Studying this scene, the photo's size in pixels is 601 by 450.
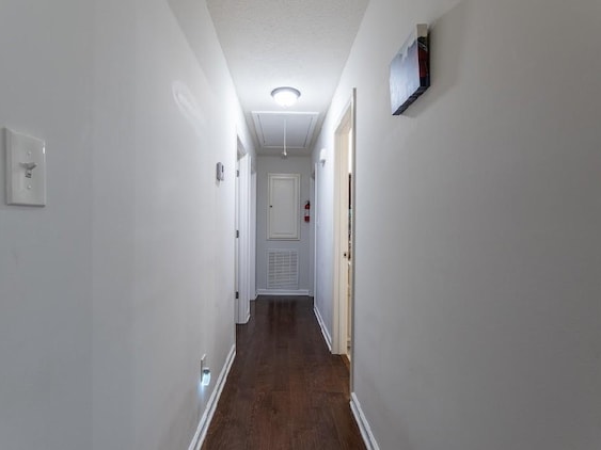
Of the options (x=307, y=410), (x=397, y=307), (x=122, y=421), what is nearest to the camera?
(x=122, y=421)

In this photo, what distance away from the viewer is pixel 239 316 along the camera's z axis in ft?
12.9

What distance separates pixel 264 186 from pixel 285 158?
0.59 metres

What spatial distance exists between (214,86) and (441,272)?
1.80 meters

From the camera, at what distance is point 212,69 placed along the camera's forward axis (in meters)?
2.09

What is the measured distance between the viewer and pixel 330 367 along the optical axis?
9.33 ft

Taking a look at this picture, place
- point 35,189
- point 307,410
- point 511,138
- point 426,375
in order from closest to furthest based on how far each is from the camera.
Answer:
point 35,189 < point 511,138 < point 426,375 < point 307,410

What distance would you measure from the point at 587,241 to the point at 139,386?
3.99ft

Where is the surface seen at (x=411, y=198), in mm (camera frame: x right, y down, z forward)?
(425, -101, 1302)

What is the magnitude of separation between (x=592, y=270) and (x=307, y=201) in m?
5.06

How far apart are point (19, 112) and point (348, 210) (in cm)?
277

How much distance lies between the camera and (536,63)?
67cm

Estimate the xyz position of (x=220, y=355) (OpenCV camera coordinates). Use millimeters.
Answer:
(-592, 962, 2448)

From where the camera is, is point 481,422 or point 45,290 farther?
point 481,422

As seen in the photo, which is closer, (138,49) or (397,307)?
(138,49)

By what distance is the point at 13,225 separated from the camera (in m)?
0.55

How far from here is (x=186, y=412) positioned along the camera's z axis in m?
1.58

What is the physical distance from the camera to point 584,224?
0.58 metres

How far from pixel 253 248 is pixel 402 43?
12.1 feet

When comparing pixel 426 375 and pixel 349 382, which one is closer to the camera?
pixel 426 375

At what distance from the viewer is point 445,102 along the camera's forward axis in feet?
3.39

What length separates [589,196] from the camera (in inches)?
22.3

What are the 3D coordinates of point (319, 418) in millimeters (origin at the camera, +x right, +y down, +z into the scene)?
(119, 1215, 2108)
